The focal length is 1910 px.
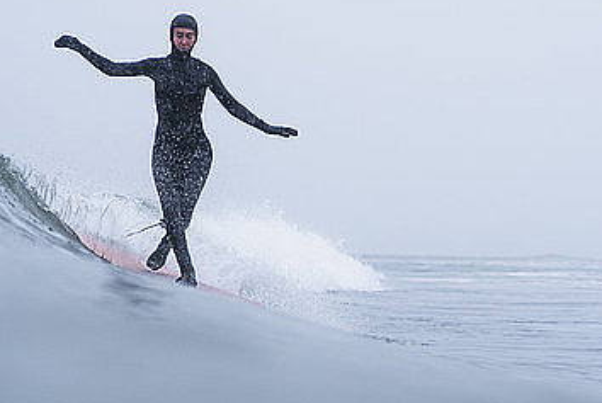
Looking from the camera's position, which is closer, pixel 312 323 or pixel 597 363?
pixel 312 323

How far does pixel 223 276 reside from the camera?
25.7 metres

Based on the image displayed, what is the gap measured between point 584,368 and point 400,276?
3737 cm

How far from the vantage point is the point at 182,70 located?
12881 mm

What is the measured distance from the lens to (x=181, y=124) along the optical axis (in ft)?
42.8

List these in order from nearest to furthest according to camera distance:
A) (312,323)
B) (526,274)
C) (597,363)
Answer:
(312,323) → (597,363) → (526,274)

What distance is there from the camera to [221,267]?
26.6 meters

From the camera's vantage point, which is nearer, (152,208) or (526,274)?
(152,208)

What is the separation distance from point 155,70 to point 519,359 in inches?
123

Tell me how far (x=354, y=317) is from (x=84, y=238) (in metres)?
3.54

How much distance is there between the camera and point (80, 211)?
69.8ft

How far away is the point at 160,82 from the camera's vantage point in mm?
12884

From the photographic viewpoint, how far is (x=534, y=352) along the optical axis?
42.9ft

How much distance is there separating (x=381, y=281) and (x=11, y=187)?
2829 centimetres

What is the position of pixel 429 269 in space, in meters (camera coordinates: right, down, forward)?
(4.17, 2.21, 61.97)

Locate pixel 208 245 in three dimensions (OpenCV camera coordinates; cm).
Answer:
(-136, 65, 2804)

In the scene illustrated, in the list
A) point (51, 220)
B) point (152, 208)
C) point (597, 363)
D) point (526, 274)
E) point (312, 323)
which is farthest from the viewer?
point (526, 274)

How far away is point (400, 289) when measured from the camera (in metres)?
33.2

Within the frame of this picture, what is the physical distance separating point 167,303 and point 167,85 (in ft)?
28.0

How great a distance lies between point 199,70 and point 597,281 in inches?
1192

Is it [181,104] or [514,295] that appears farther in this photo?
[514,295]

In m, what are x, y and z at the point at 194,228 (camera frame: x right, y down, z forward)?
(-1.62, 0.41, 29.11)

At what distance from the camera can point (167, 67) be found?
12.9 m
